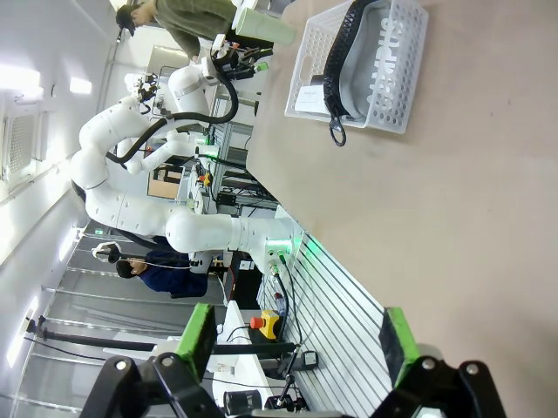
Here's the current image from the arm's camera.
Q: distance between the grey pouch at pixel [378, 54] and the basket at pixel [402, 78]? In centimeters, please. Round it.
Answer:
5 cm
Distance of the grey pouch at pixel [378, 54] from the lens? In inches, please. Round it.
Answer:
15 in
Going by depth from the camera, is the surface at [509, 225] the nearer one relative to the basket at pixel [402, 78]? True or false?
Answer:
true
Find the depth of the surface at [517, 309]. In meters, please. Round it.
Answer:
0.23 m
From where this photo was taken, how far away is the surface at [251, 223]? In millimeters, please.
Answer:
987 mm
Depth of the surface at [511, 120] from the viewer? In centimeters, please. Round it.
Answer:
25 cm
